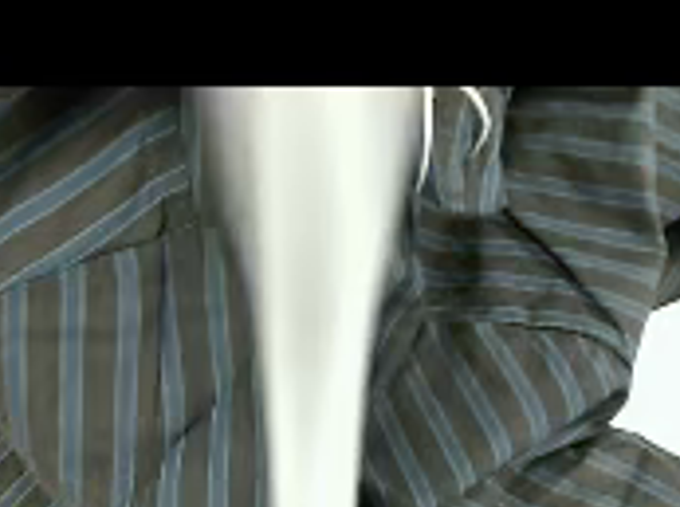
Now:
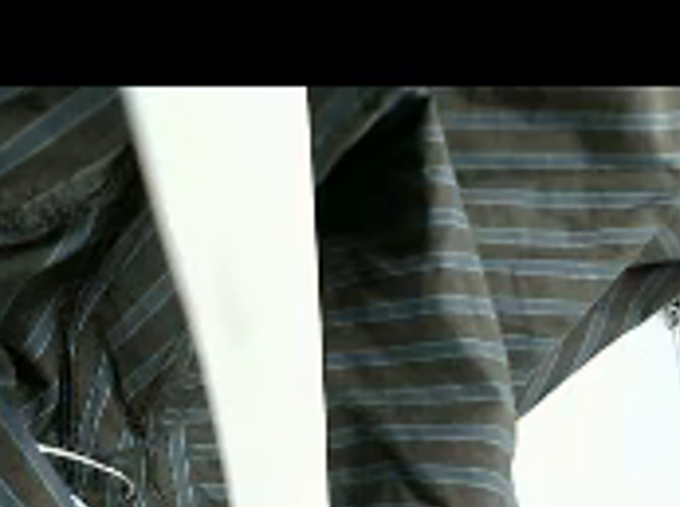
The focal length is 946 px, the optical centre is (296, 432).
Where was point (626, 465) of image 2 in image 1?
[672, 421]
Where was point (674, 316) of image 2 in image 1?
out of view
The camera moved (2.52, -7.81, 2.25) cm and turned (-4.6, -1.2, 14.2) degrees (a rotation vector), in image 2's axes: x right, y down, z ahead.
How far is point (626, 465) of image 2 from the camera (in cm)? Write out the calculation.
Match in image 1: (672, 421)
Lens distortion: small
With the camera's turn undone = (672, 421) rotated by (4.6, 1.2, -14.2) degrees = (674, 249)
Parallax in y = 249 − 465 = -216 px
Pixels from centre = 249 − 432 = -183 px
Depth = (focal length × move down − pixels from centre × move ahead) / parallax = (946 × (-7.81) − (-183) × 2.25) / (-216) = (-7388.26 − (-411.75)) / (-216) = -6976.51 / (-216) = 32.3 cm
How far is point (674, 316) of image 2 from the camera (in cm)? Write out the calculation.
Match in image 1: out of view, so can't triangulate
Estimated depth ≈ 32.7 cm
